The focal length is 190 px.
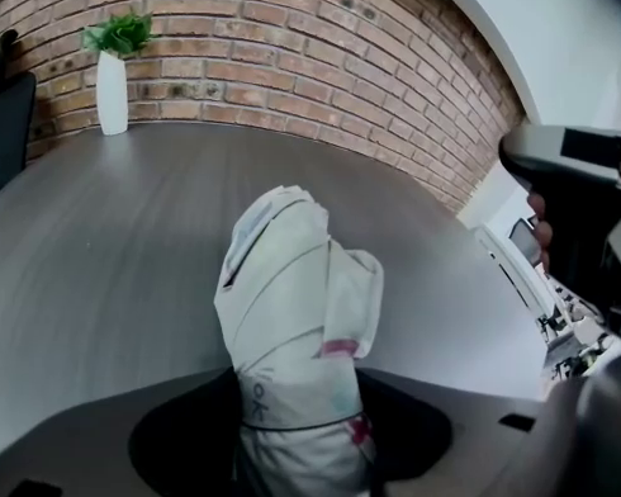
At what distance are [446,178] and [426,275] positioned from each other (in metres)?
0.943

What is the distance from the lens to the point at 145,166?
0.222 metres

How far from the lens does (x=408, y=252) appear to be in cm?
27.0

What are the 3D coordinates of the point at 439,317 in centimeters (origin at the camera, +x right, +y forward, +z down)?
(15.0, 19.2, 7.5)

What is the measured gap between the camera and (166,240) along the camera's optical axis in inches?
5.67

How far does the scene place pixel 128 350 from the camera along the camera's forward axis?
0.075m

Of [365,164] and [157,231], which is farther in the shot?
[365,164]

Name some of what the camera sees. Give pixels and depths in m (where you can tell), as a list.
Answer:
- folded umbrella [293,358]: 0.063 m
- brick wall [306,41]

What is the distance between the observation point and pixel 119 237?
0.416 ft

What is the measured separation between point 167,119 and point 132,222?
49.9 centimetres

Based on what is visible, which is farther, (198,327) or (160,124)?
(160,124)

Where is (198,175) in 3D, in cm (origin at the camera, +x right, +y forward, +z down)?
(-15.4, 23.9, -10.7)

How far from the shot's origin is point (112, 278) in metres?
0.100

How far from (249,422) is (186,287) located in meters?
0.102

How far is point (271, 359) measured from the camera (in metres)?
0.064

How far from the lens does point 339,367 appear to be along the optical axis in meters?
0.065

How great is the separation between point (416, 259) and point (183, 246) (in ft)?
0.956

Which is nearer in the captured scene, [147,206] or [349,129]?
[147,206]
